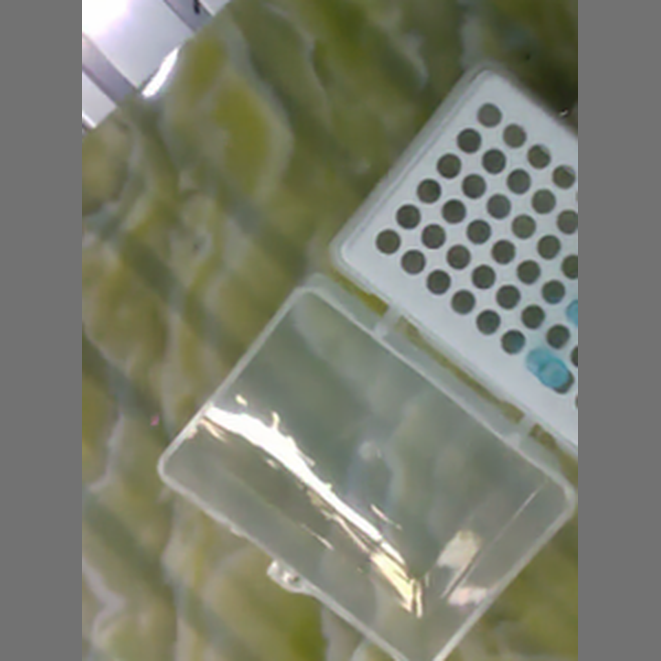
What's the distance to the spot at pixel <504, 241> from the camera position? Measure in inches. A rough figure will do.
Roughly 13 inches from the viewpoint.
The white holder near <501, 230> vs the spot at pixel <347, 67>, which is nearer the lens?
I'd say the white holder near <501, 230>.
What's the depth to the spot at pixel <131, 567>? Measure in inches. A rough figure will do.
About 15 inches from the camera.
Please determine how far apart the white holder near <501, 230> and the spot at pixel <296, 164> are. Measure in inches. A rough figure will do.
About 4 inches apart.
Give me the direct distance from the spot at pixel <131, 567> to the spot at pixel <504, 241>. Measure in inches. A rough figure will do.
The distance is about 7 inches.
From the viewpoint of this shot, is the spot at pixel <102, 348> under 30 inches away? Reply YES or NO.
YES
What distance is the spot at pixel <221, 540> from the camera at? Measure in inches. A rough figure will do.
That's 15 inches.
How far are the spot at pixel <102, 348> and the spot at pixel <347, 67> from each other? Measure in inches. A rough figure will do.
I get 5 inches.
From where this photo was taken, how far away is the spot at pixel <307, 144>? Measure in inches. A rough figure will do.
Around 15 inches.
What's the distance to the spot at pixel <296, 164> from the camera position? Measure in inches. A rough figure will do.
About 15 inches from the camera.
